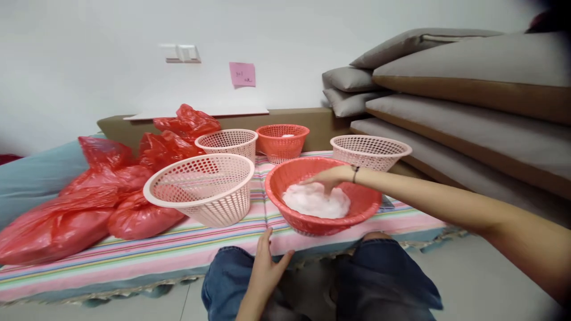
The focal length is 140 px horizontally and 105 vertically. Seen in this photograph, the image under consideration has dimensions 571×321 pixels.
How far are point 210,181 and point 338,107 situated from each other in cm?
85.6

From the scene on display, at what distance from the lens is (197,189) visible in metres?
0.585

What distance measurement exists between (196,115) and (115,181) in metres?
0.532

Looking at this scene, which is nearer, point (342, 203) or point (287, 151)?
point (342, 203)

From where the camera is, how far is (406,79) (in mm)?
526

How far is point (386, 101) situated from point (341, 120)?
38.7cm

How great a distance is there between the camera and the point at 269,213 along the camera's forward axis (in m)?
0.611

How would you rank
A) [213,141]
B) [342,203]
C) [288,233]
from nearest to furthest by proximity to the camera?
1. [342,203]
2. [288,233]
3. [213,141]

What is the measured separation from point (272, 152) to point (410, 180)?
24.27 inches

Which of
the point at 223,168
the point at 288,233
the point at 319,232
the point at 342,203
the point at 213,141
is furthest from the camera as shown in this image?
the point at 213,141

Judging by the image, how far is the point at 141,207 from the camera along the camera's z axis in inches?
17.44

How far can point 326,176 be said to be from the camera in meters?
0.325

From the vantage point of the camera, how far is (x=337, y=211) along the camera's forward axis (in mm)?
426

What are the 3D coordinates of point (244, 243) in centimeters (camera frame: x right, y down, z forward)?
(-12.2, 37.3, 48.7)

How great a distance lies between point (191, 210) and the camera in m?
0.511

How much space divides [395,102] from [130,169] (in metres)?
1.257

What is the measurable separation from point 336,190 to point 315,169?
4.65 inches

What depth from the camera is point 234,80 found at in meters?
0.852

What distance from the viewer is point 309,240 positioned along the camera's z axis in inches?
18.93

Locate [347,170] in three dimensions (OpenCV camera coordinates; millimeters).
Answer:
(137, 25, 290)

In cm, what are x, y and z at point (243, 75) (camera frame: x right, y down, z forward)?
(-21.6, -68.1, 85.0)
